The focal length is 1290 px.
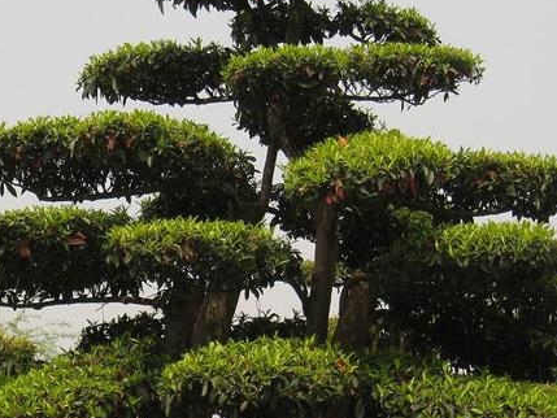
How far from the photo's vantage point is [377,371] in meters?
7.47

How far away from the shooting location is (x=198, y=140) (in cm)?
818

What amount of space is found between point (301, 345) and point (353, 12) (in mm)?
3066

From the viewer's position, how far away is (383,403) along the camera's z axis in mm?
7330

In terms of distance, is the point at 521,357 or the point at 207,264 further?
the point at 521,357

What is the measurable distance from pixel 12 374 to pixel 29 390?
101 cm

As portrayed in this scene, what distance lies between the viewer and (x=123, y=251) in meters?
7.60

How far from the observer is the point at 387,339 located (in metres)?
9.02

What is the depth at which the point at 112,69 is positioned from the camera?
8859 mm

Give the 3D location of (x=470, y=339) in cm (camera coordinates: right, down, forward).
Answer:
(132, 90, 899)

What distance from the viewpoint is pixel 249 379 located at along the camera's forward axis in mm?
7012

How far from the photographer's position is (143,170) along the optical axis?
8397 mm

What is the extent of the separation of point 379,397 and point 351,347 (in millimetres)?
1204

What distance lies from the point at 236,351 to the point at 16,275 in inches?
70.5

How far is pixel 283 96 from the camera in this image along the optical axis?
8567mm

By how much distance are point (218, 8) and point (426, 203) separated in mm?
2014

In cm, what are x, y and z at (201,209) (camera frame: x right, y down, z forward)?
(-54, 0, 898)

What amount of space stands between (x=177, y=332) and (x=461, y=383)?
2053 mm

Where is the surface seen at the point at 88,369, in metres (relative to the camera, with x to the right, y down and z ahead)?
(-1.13, 0.96, 7.63)

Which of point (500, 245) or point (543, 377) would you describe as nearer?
point (500, 245)
